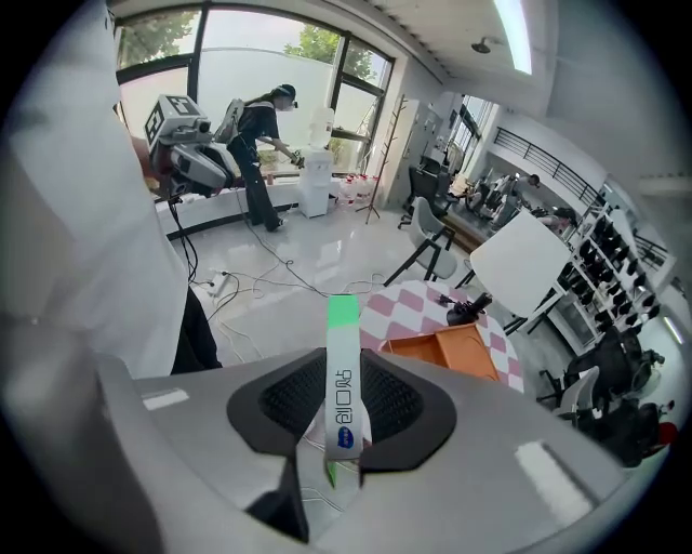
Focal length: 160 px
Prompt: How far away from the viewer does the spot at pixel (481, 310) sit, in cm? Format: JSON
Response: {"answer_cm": 37.9}

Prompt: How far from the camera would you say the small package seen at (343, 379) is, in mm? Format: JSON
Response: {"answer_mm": 98}

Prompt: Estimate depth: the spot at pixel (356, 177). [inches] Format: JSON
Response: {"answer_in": 90.1}

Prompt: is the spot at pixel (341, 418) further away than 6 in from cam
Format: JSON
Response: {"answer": false}

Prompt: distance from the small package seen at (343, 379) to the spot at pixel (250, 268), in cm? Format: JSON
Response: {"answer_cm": 151.8}

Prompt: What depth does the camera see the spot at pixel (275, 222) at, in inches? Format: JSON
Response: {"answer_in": 68.0}

